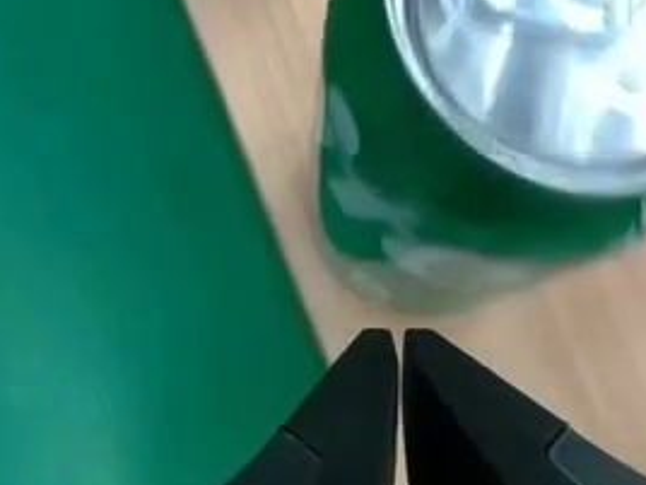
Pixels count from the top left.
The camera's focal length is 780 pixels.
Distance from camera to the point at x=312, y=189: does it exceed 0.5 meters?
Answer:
no
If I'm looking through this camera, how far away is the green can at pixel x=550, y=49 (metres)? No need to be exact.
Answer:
about 0.10 meters
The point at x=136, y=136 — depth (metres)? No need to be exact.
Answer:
about 0.26 meters
